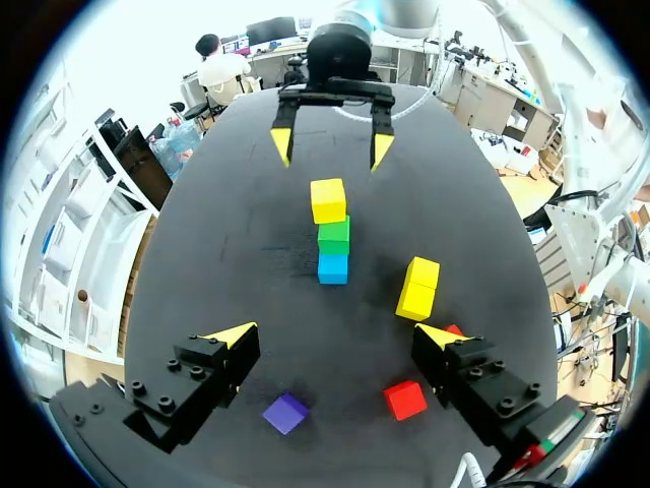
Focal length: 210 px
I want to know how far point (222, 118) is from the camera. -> 19.0 inches
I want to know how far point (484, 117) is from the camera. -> 50.7 inches
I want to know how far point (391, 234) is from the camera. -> 10.7 inches
